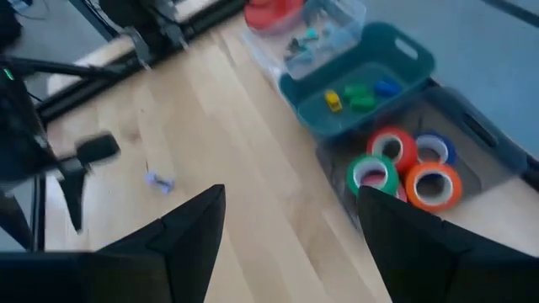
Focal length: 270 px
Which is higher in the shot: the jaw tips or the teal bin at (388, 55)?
The teal bin at (388, 55).
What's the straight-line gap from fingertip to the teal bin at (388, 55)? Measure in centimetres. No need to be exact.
44
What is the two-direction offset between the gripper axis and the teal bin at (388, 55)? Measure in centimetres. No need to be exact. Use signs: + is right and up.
(19, 4)
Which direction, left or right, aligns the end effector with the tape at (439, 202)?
right
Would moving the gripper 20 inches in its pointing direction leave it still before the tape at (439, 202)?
No.
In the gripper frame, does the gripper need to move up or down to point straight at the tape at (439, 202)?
down
